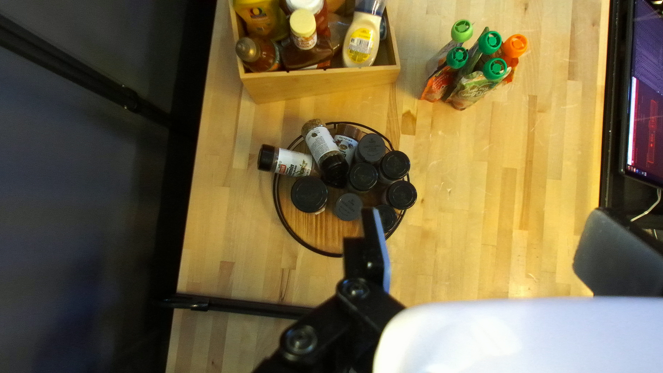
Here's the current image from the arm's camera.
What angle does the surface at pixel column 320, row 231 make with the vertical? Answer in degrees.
88°
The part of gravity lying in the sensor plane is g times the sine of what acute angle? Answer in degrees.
6°
